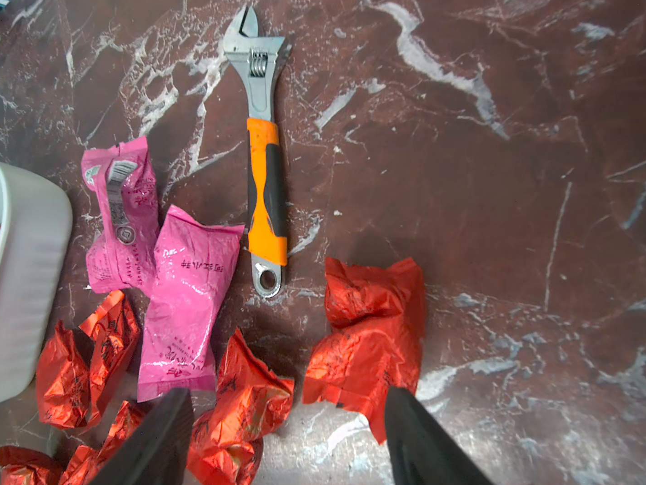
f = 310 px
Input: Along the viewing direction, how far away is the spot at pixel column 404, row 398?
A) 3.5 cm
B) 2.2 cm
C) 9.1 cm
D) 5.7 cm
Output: C) 9.1 cm
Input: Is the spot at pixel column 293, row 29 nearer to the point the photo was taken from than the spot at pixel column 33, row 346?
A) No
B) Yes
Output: B) Yes
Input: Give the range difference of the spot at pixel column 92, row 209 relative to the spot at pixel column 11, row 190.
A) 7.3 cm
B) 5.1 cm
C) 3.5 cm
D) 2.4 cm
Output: B) 5.1 cm
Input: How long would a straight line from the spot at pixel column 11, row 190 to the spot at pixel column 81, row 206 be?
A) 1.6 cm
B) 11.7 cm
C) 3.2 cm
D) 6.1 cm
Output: D) 6.1 cm
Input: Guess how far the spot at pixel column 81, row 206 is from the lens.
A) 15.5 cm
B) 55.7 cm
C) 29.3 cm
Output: C) 29.3 cm
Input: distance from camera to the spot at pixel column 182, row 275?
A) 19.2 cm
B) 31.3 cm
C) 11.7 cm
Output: A) 19.2 cm
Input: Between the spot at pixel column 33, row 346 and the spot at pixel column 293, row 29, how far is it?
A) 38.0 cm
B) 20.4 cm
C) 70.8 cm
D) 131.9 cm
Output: A) 38.0 cm
